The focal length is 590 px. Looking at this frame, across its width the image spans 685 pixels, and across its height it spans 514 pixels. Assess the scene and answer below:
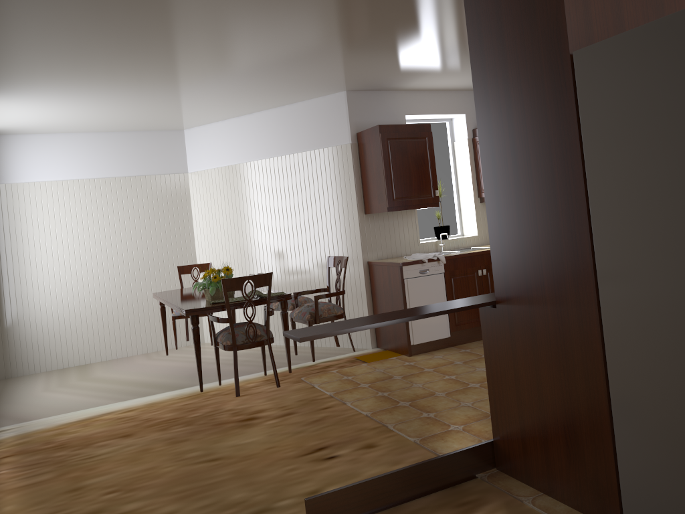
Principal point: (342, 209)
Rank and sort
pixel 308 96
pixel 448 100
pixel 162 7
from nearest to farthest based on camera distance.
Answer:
pixel 162 7, pixel 308 96, pixel 448 100

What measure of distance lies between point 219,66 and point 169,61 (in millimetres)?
387

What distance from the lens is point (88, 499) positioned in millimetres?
2903

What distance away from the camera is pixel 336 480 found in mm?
2835

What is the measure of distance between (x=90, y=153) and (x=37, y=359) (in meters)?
2.19

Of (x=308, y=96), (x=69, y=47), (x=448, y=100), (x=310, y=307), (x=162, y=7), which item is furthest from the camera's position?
(x=448, y=100)

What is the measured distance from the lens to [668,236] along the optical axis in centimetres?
187

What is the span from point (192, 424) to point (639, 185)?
124 inches

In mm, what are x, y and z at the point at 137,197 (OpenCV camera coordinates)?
(-2267, -132, 6539)

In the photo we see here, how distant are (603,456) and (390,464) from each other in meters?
1.12

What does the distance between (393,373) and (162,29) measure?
2.97 metres

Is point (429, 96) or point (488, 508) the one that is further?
point (429, 96)

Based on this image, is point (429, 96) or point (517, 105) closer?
point (517, 105)

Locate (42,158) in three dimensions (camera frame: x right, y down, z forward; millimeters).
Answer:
(-3131, -536, 6171)

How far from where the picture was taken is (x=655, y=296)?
193cm

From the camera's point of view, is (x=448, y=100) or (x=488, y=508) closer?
(x=488, y=508)

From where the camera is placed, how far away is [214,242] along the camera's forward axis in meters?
6.61

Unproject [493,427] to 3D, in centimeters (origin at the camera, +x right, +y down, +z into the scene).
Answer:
(70, 101, 275)

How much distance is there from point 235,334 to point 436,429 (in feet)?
4.51

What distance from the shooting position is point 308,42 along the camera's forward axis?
3993 millimetres

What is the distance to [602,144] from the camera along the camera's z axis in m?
2.07

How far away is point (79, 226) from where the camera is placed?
20.6ft

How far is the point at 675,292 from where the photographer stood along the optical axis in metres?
1.87
